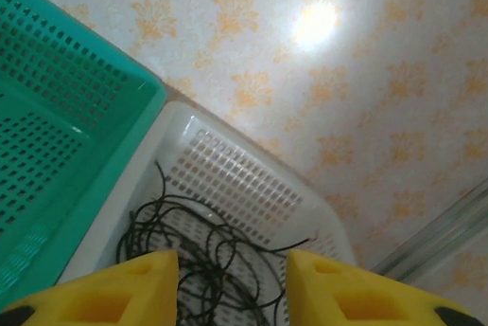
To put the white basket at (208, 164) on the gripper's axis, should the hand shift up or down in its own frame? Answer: down
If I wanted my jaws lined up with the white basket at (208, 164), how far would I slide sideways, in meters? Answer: 0.030 meters to the left
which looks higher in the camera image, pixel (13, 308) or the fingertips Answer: the fingertips
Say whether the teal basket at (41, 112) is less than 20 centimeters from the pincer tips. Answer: no
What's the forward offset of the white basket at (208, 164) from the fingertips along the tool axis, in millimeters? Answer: roughly 324 millimeters
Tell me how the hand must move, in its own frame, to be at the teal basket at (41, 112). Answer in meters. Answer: 0.222 meters to the left / 0.097 meters down / 0.322 meters forward
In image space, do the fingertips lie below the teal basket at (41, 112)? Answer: yes
